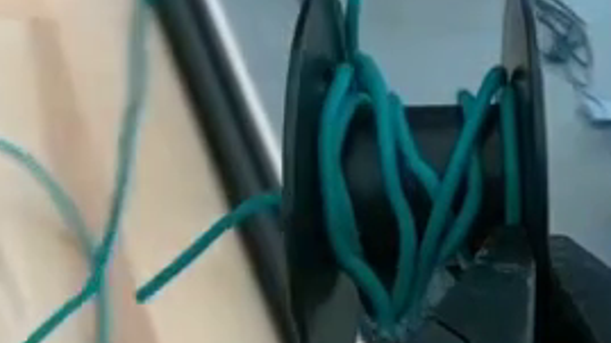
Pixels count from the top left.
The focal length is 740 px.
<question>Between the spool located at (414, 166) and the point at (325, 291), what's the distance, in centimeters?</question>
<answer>About 2.5 cm.</answer>
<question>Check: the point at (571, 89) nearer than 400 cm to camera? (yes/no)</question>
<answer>yes</answer>
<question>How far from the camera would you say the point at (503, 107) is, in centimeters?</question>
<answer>Roughly 11.6 cm.</answer>
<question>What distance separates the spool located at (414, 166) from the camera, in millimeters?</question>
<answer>About 120 mm.</answer>
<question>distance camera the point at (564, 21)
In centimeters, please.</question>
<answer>Roughly 254.9 cm.</answer>
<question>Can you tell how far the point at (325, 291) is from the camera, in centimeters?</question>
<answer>That's 12.0 cm.</answer>
